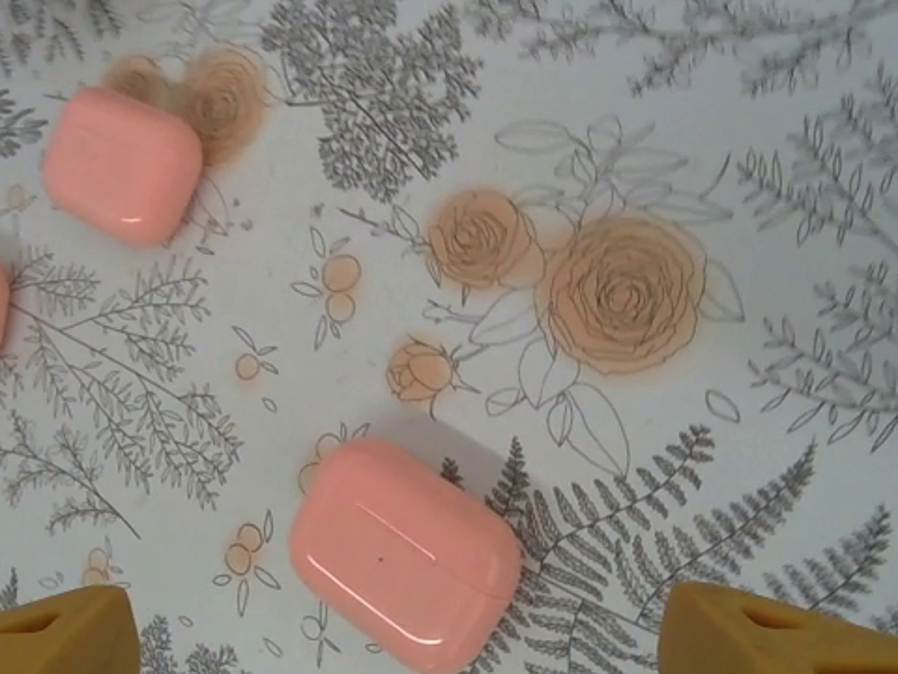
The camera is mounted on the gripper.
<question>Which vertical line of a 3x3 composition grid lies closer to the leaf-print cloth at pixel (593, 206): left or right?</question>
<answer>right</answer>
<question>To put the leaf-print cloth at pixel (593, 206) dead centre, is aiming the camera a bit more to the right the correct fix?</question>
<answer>yes</answer>
